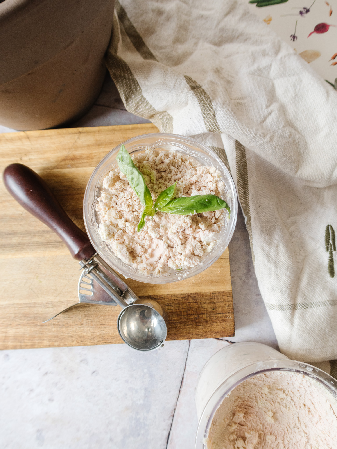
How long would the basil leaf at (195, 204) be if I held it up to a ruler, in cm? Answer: 4.9 centimeters
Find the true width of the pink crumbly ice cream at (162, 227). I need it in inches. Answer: 4.1 inches
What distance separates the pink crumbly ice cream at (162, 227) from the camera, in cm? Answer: 29.5 centimeters
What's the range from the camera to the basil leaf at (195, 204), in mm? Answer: 272 millimeters
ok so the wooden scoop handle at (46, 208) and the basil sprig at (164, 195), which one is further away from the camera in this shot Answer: the wooden scoop handle
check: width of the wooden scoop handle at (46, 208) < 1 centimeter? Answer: no
